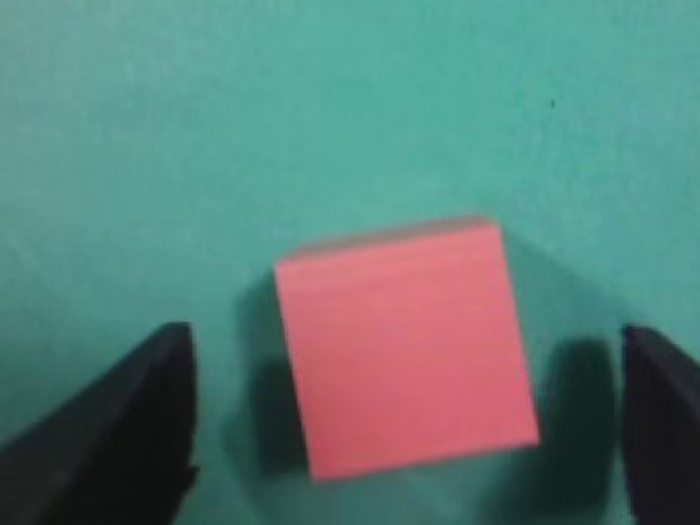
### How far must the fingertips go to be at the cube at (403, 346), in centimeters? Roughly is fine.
1

